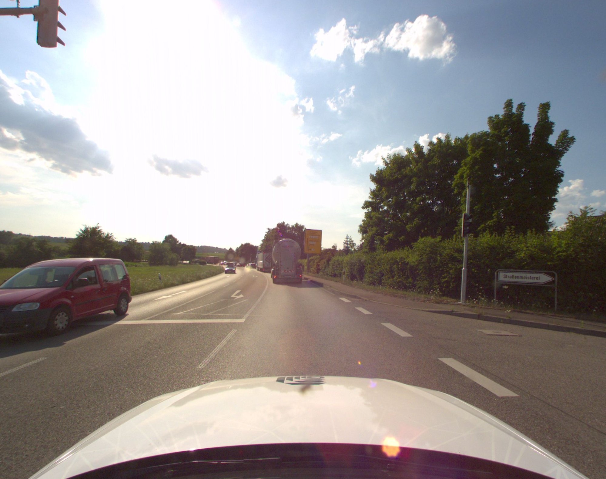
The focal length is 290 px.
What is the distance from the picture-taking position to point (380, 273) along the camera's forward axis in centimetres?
1748

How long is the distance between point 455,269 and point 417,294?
1.80 metres

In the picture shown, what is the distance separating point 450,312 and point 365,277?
10.8 meters

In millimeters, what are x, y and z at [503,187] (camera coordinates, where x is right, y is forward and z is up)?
(9462, 14388, 2352)

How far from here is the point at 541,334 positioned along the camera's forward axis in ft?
22.8

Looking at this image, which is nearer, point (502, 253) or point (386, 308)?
point (386, 308)

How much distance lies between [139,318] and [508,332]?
10057mm

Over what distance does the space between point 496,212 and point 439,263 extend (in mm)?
3847

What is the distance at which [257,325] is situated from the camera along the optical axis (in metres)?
7.38

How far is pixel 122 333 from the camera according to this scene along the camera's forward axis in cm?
664

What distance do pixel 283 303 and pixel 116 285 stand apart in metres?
5.84

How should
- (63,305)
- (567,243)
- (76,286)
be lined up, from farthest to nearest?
(567,243)
(76,286)
(63,305)

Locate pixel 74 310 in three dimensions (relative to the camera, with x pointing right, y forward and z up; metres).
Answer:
(-5.64, 6.98, -1.73)

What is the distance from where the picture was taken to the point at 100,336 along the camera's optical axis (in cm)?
629

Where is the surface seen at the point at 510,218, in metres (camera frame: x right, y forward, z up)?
(9.39, 13.67, 0.89)

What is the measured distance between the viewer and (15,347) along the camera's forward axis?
564 centimetres

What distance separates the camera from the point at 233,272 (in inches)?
2025

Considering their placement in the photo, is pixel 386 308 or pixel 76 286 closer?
pixel 76 286

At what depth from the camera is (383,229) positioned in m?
22.7

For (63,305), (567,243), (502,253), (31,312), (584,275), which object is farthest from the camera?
(502,253)

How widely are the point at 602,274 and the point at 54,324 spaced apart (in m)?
15.3

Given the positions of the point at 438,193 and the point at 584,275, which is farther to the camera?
the point at 438,193

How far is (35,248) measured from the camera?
4938cm
